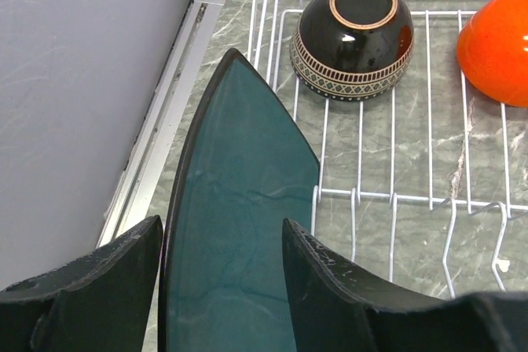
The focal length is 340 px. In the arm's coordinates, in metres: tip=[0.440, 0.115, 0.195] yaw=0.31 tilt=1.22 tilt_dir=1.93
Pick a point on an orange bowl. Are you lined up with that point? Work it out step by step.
Orange bowl: pixel (512, 48)
Spot straight below the gripper: (224, 228)
Offset right in the image ≈ 0.213 m
Offset up in the image ≈ 0.160 m
Image right, in the arm's axes = (cos(yaw), sin(yaw)) = (cos(0.31), sin(0.31)) = (0.952, 0.305)
Image up, in the arm's axes = (-sin(yaw), cos(yaw)) = (-0.305, 0.952)
Move = offset right × image right + offset up × image up = 0.213 × (0.952, 0.305) + 0.160 × (-0.305, 0.952) = (0.154, 0.217) m
Target = tip + move = (0.440, 0.115) + (0.154, 0.217) = (0.594, 0.332) m
Distance to move = √(0.154² + 0.217²) = 0.266 m
Lined up (within 0.02 m)? 0.266 ≥ 0.02, so no
